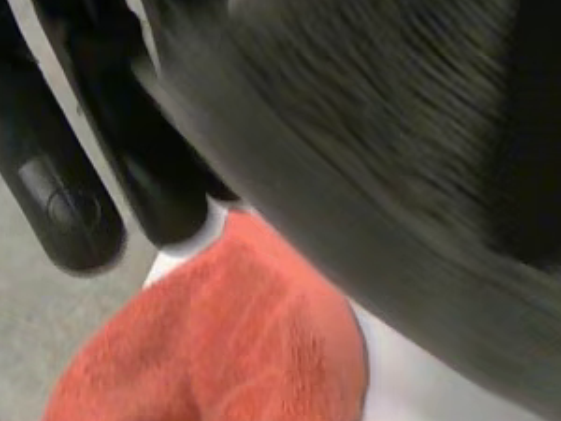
Operator: How far is the point at 402,382 located from the point at 214,378?
a. 127 mm
b. 260 mm
Robot: a.
Operator: How far is the point at 339,406 from where the picture was taken?
a. 230 mm
b. 343 mm
Robot: a.
Operator: how far is the point at 339,406 from the point at 174,375 in real life
a. 125 mm
b. 180 mm
Robot: a.
